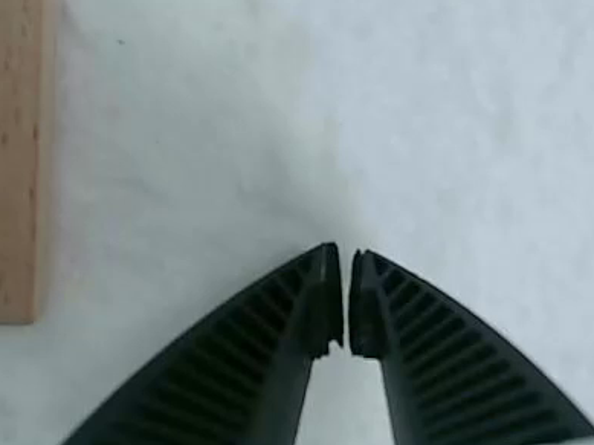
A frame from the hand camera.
* **the point at 208,52 depth estimate (cm):** 12.2
* **viewer distance to the point at 362,164 (cm):** 12.7
* **estimated depth of the point at 199,194 (cm):** 12.8
* **sensor-to-point at 226,176 distance (cm):** 12.7
* **the point at 5,42 z distance from camera (cm):** 11.3
* **measured depth of the point at 420,216 (cm):** 12.9
